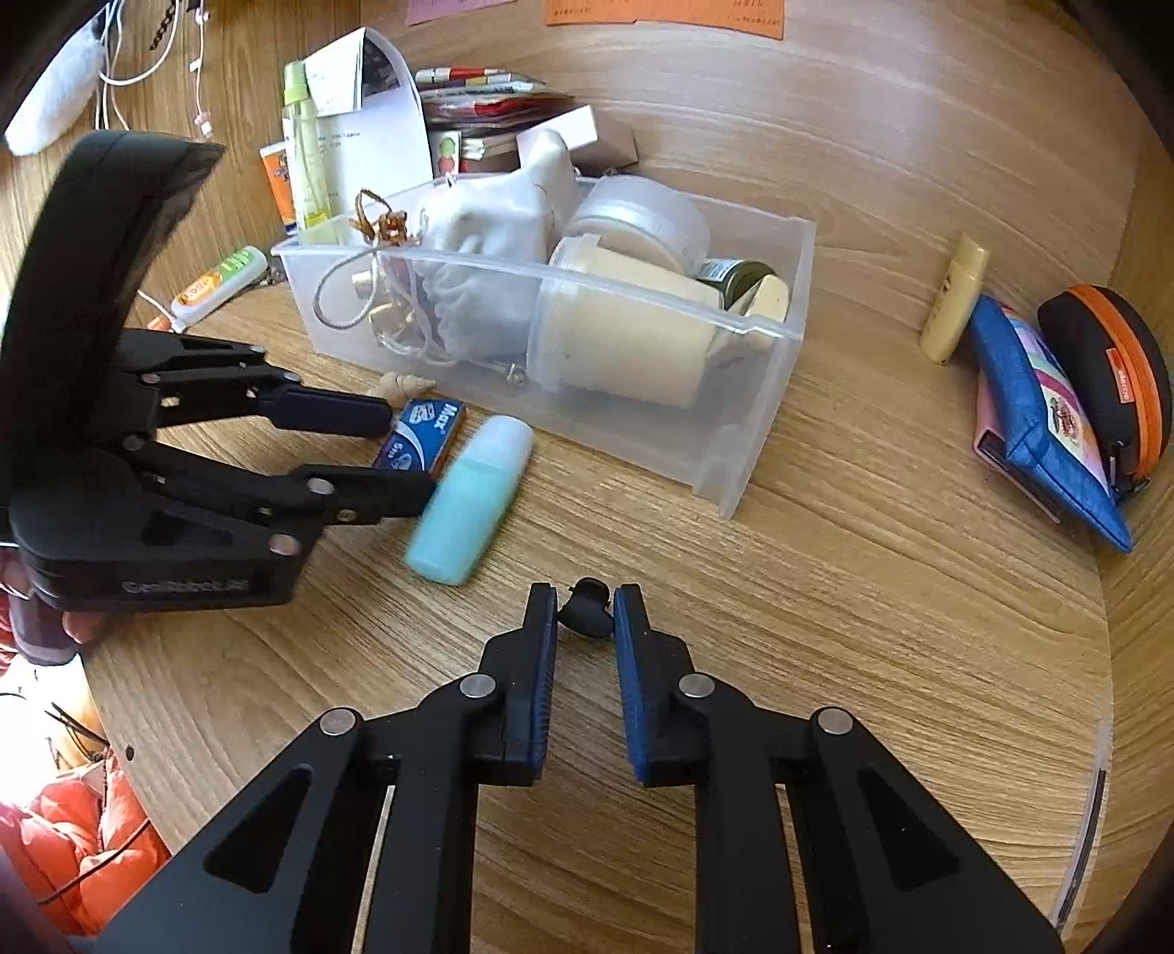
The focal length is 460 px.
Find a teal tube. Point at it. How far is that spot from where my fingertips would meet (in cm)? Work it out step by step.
Where the fingertips would meet: at (583, 612), depth: about 12.9 cm
Teal tube: at (470, 503), depth: about 14.9 cm
Forward = object depth - fingertip depth = 14.9 - 12.9 = 2.0 cm
Right of the fingertips: about -3.8 cm
Down from the fingertips: about -3.1 cm
Distance = sqrt(forward^2 + right^2 + down^2) = sqrt(2.0^2 + (-3.8)^2 + (-3.1)^2) = 5.3 cm
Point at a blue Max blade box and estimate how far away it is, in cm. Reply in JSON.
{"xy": [420, 432], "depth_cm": 17.6}
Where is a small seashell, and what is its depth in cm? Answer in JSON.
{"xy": [403, 381], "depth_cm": 19.6}
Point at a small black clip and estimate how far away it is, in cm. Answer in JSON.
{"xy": [585, 607], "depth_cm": 12.2}
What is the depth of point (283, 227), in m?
0.37
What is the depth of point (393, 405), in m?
0.20
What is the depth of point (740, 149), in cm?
27.0
